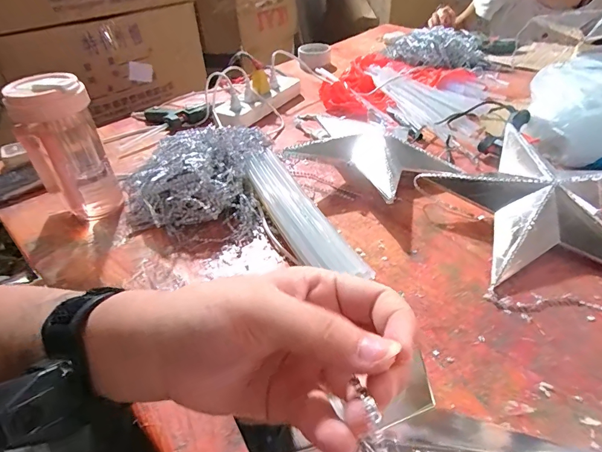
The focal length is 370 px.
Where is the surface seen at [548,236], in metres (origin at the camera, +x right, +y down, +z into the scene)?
(0.267, 0.012, 0.399)

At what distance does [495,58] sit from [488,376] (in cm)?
88.5

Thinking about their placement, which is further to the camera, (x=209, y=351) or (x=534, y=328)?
(x=534, y=328)

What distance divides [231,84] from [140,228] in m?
0.419

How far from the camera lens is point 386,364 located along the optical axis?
0.435ft

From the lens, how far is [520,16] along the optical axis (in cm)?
114.3

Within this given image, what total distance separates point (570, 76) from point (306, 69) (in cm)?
61.0

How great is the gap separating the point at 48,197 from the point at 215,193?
0.920 ft

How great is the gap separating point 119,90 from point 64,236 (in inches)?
54.66

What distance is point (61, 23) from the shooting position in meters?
1.498

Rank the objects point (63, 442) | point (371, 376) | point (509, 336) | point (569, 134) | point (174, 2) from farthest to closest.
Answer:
point (174, 2) → point (569, 134) → point (63, 442) → point (509, 336) → point (371, 376)

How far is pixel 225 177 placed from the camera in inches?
19.81

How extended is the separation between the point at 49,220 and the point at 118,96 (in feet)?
4.352

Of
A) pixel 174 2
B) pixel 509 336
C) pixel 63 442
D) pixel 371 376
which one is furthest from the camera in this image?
pixel 174 2

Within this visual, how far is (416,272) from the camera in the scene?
1.340ft

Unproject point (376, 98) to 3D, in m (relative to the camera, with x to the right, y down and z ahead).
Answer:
(0.160, -0.269, 0.792)

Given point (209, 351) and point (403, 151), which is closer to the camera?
point (209, 351)

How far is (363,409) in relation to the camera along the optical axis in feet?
0.415

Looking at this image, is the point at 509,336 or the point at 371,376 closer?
the point at 371,376

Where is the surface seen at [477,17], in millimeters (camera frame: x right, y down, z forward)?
(575, -676, 1230)

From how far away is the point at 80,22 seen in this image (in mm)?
1533

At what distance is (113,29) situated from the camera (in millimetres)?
1634

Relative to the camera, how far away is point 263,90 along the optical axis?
2.559 ft
